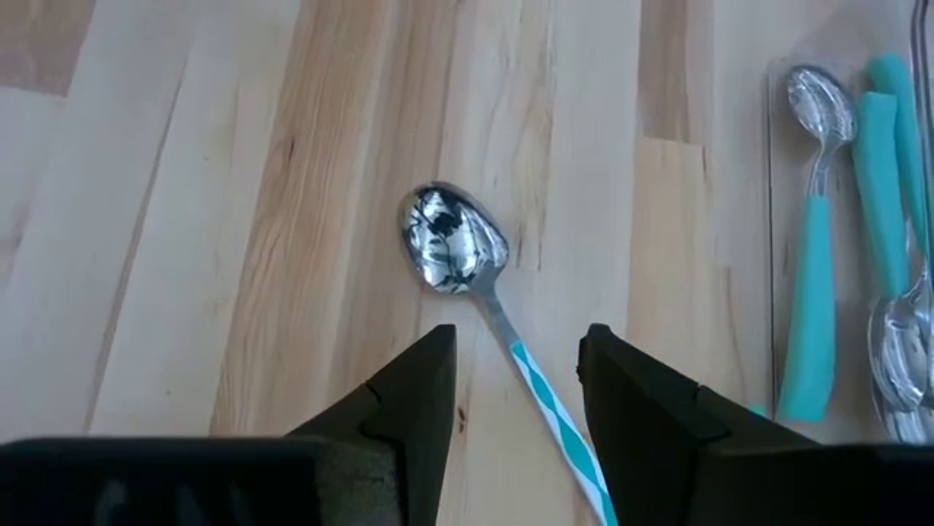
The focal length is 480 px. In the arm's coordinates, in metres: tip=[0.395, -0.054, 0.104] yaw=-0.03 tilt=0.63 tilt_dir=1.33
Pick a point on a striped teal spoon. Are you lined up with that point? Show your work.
Striped teal spoon: at (496, 313)
Spot straight below the gripper: (460, 369)
Error right in the picture: about 0.014 m
Error up in the picture: about 0.023 m
Picture right, in the arm's axes = (cos(yaw), sin(yaw)) = (cos(-0.03), sin(-0.03)) = (1.000, -0.030)
Picture up, in the arm's axes = (-sin(yaw), cos(yaw)) = (0.030, 1.000)
Move = error right * picture right + error up * picture up = 0.014 * (1.000, -0.030) + 0.023 * (0.030, 1.000) = (0.015, 0.023) m
Goal = tip + move = (0.395, -0.054) + (0.015, 0.023) = (0.410, -0.031) m
Length of the move = sqrt(0.015^2 + 0.023^2) = 0.027 m
Lined up (within 0.02 m)? 0.027 >= 0.02, so no
